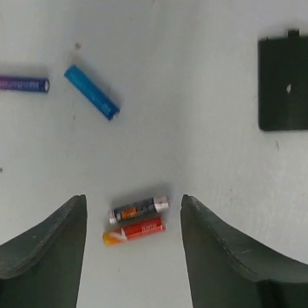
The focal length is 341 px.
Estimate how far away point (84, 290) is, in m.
0.250
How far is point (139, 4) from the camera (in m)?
0.214
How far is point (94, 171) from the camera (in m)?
0.235
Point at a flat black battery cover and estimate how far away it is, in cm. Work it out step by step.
Location: (292, 82)
Opposite edges: (292, 30), (292, 130)
Size in the image = 130 - 30 = 100 px
Physical size: about 5.9 cm
Distance from the camera = focal length * physical size / size in the image = 341 * 5.9 / 100 = 20.1 cm
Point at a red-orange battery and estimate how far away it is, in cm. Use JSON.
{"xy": [133, 231], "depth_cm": 22.7}
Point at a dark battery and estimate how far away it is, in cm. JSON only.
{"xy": [138, 207], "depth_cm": 22.5}
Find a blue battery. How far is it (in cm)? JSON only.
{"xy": [92, 92], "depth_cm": 21.8}
